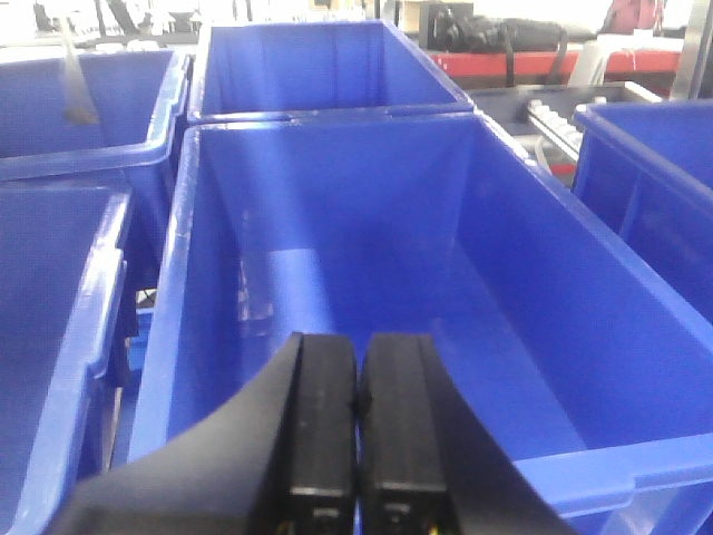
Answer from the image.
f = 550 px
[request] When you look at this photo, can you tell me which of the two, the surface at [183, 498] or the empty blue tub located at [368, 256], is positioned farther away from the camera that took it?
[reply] empty blue tub located at [368, 256]
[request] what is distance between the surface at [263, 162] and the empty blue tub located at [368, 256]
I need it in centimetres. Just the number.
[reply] 17.9
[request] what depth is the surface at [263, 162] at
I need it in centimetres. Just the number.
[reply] 64.0
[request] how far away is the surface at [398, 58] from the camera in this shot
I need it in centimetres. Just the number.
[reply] 96.8
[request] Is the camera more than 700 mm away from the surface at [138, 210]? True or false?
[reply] false
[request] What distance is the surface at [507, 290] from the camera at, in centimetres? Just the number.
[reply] 60.1
